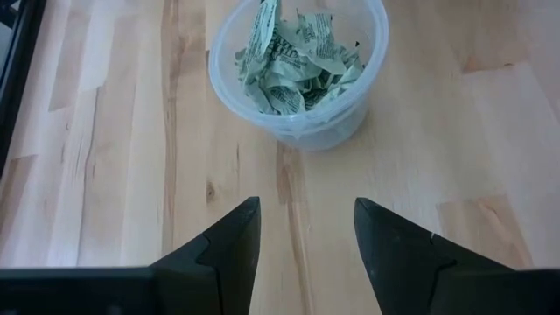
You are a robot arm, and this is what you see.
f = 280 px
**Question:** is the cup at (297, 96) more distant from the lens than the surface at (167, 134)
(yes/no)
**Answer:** no

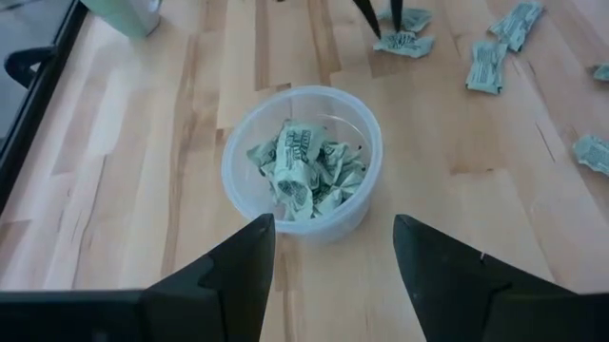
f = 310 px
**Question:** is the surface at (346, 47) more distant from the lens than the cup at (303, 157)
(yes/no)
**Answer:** yes

